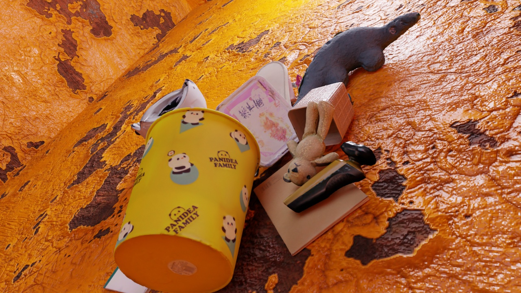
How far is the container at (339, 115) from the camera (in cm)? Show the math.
Edges: (288, 113), (354, 113)
Real size across the view ≈ 13.1 cm
Apparent size = 354 − 288 = 66 px
Focal length ≈ 370 px
Distance from the camera = focal length × real size ÷ apparent size = 370 × 13.1 ÷ 66 = 73.4 cm
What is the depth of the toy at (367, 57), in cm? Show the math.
Edges: (303, 75), (419, 19)
Real size across the view ≈ 30.4 cm
Apparent size = √((419 − 303)² + (75 − 19)²) = 129 px
Distance from the camera = focal length × real size ÷ apparent size = 370 × 30.4 ÷ 129 = 87.2 cm
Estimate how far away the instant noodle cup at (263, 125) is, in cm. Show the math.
Edges: (238, 87), (287, 151)
Real size across the view ≈ 17.4 cm
Apparent size = √((287 − 238)² + (151 − 87)²) = 81 px
Distance from the camera = focal length × real size ÷ apparent size = 370 × 17.4 ÷ 81 = 79.5 cm
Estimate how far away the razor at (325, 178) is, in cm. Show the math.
Edges: (298, 212), (366, 146)
Real size across the view ≈ 15.6 cm
Apparent size = √((366 − 298)² + (212 − 146)²) = 95 px
Distance from the camera = focal length × real size ÷ apparent size = 370 × 15.6 ÷ 95 = 60.8 cm
